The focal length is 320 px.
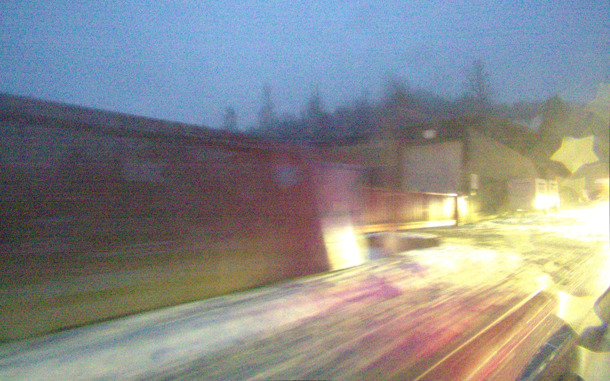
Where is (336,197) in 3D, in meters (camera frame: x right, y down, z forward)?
(0.59, 0.18, 5.22)

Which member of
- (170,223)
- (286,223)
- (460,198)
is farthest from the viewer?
(460,198)

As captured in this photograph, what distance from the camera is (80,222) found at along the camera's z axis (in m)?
2.96

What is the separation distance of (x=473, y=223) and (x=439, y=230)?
3569 millimetres

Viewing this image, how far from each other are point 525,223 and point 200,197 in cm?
1764

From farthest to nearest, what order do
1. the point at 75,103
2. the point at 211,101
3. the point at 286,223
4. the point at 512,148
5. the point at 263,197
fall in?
the point at 512,148
the point at 286,223
the point at 263,197
the point at 211,101
the point at 75,103

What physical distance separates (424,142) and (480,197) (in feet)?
14.3

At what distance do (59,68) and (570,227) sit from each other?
17014mm

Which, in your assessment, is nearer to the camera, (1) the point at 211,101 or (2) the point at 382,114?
(1) the point at 211,101

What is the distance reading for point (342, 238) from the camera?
31.0 feet

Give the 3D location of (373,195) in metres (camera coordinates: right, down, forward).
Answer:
(2.50, 0.27, 10.83)

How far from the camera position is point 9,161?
2667 millimetres

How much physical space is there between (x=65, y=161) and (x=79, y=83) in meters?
0.72

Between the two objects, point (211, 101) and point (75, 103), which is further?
point (211, 101)

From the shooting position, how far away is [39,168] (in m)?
2.80

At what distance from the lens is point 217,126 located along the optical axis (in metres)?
3.86

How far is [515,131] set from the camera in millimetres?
23429

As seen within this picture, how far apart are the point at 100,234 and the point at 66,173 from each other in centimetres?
63

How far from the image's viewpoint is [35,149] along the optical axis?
2.78 m

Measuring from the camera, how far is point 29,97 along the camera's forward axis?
275 centimetres

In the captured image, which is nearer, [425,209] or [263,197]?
[263,197]

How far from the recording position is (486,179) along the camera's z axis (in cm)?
1873

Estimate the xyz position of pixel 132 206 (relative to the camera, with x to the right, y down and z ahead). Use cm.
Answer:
(-175, 19, 327)
